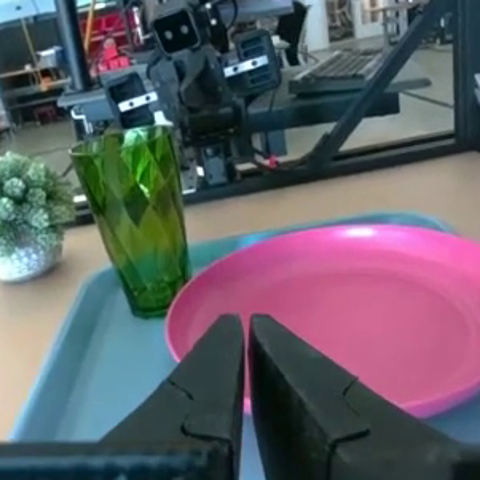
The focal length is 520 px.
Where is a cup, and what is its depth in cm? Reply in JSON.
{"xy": [123, 161], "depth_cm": 43.0}
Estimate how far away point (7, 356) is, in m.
0.47
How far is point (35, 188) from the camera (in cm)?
59.4
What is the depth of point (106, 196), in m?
0.44
